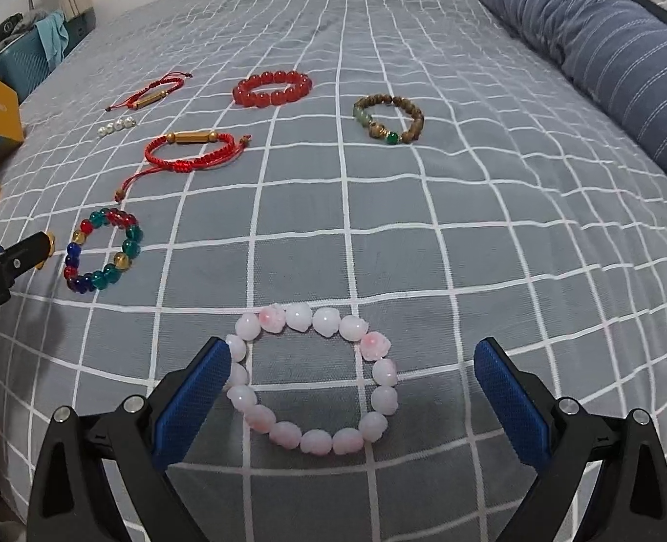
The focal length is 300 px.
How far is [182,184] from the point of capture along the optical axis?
0.172 meters

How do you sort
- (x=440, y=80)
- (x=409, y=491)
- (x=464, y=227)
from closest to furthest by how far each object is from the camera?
(x=409, y=491) → (x=464, y=227) → (x=440, y=80)

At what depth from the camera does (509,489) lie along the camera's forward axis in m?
0.089

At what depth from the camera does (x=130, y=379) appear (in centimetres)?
11.5

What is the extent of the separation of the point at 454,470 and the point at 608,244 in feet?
0.609

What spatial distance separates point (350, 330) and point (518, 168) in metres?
0.174

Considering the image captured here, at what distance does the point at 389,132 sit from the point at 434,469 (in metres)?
0.202

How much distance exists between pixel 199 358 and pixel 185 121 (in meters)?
0.220

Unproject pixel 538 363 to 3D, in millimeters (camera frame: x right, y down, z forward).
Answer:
(99, 47, 118)

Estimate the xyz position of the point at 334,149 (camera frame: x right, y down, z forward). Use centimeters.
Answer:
(0.0, -7.9, 18.7)

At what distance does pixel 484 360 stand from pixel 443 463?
1.90 inches

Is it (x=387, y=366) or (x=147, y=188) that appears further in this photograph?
(x=147, y=188)

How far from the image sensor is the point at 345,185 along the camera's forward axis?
0.169 metres

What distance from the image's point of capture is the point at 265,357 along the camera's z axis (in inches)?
4.91

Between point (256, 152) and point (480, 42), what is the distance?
20.39 inches

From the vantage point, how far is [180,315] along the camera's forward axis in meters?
0.133

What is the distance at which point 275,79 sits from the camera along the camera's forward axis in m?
0.259

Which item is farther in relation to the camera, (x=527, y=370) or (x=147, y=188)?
(x=147, y=188)

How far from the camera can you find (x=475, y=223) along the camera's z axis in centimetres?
15.7

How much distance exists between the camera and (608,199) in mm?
166

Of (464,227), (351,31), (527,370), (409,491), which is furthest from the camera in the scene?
(351,31)

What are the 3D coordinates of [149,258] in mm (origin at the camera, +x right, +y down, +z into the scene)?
(-104, -6, 147)

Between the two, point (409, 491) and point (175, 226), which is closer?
point (409, 491)
